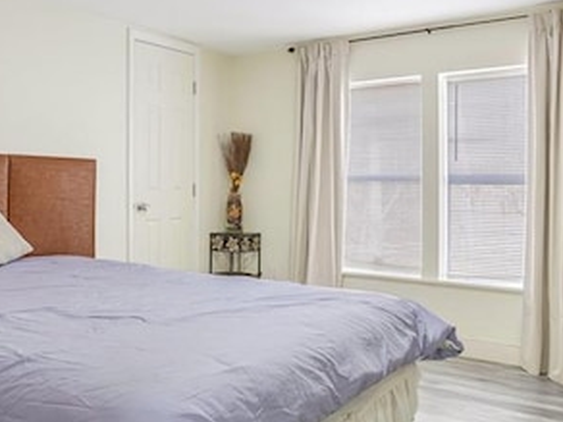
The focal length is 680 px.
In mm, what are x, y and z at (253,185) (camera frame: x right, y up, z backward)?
(-251, 222, -5848)

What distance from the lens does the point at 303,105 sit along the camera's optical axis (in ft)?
17.8

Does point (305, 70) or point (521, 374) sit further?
point (305, 70)

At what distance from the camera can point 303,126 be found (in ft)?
17.8

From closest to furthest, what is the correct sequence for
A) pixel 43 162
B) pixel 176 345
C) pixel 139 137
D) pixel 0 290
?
pixel 176 345
pixel 0 290
pixel 43 162
pixel 139 137

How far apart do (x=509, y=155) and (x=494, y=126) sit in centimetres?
22

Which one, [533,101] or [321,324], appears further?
[533,101]

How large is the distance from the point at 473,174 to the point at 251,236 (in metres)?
1.75

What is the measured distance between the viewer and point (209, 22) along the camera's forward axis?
471 centimetres

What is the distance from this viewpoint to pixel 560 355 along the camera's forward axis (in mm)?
4431

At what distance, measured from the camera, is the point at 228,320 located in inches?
94.7

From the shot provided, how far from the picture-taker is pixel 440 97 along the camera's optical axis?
496 centimetres

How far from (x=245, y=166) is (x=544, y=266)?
2.45m

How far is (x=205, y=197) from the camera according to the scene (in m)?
5.68

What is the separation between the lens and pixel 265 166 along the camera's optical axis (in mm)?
5765

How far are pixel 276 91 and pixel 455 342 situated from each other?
3.06m

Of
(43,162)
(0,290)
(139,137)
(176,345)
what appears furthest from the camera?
(139,137)

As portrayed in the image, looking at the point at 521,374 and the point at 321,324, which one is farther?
the point at 521,374

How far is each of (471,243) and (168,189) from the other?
2.22 metres

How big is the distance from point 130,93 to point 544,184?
281 centimetres

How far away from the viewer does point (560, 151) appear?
443 centimetres

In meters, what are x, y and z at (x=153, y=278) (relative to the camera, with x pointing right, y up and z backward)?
(-0.61, -0.32, -3.21)

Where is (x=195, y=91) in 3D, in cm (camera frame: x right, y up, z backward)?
(-70, 98, -544)
